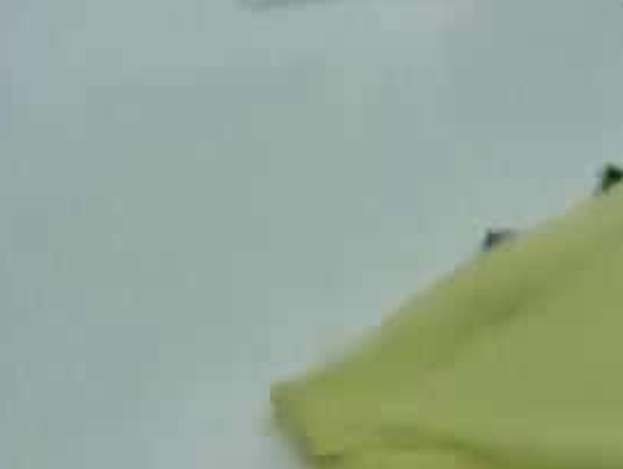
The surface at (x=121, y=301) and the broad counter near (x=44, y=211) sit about 0.084 m from each other.
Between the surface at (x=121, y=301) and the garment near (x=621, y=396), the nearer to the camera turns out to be the garment near (x=621, y=396).
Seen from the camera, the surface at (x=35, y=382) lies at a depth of 0.161 m.
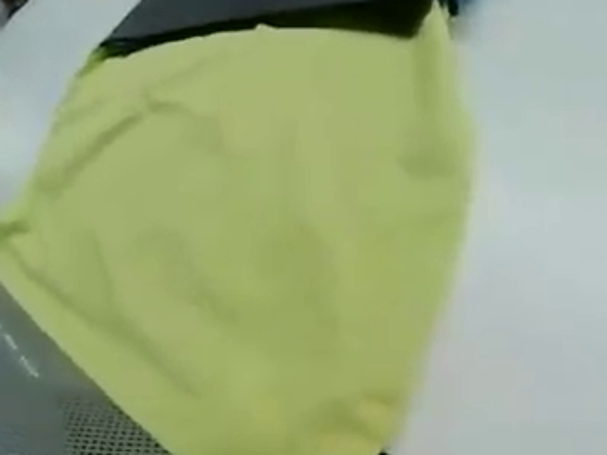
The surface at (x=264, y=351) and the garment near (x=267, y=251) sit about 0.042 m from each other.
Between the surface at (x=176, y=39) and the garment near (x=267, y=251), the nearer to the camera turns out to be the garment near (x=267, y=251).
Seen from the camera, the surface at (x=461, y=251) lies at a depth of 0.131 m.
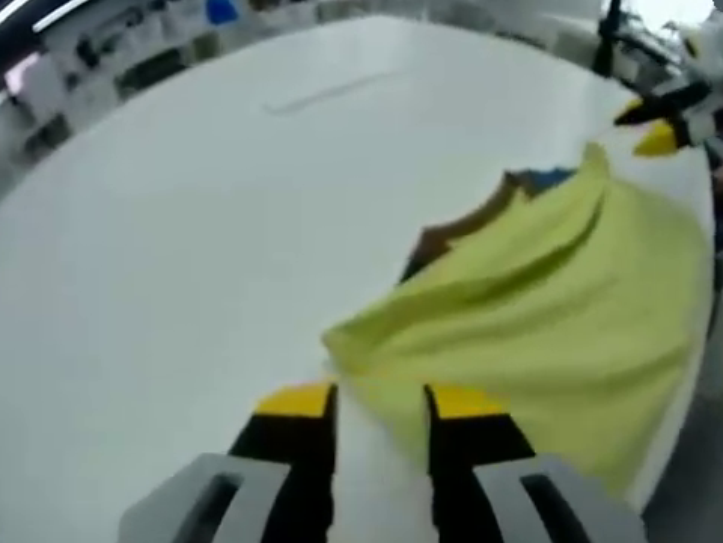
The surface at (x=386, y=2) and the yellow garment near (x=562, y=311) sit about 2.658 m from each other.
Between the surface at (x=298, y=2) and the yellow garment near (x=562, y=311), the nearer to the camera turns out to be the yellow garment near (x=562, y=311).
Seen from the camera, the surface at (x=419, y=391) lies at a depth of 0.171 m.
